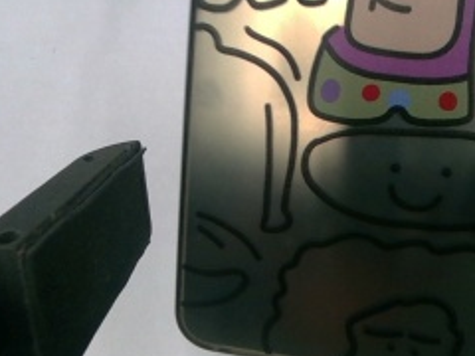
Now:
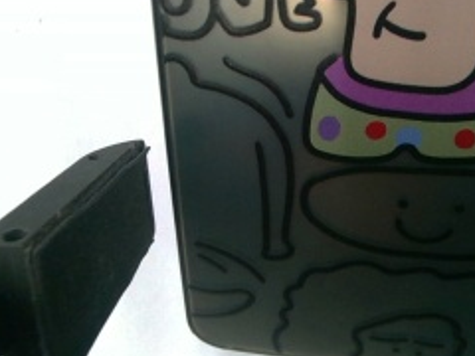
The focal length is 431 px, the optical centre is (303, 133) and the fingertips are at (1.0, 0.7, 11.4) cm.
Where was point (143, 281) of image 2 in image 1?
[139, 279]
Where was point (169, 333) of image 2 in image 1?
[162, 334]
